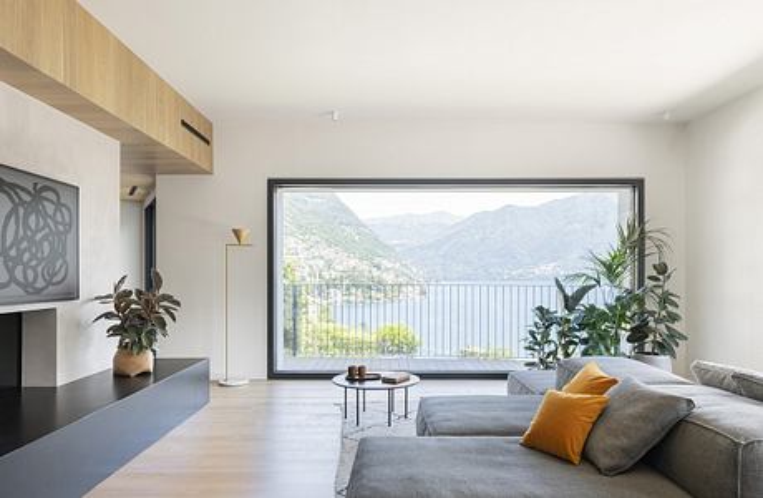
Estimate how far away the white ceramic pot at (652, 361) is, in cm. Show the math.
Endpoints: (632, 355), (672, 366)
True span: about 34.8 cm
Apparent span = sqrt((672 - 632)^2 + (366 - 355)^2) = 41 px
Focal length: about 610 px
Distance from the camera = focal length * true span / apparent span = 610 * 34.8 / 41 = 517.8 cm
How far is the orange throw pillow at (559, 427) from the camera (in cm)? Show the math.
Endpoints: (603, 395), (571, 463)
True span: about 30.4 cm
Apparent span = sqrt((603 - 571)^2 + (463 - 395)^2) = 75 px
Distance from the camera = focal length * true span / apparent span = 610 * 30.4 / 75 = 247.3 cm
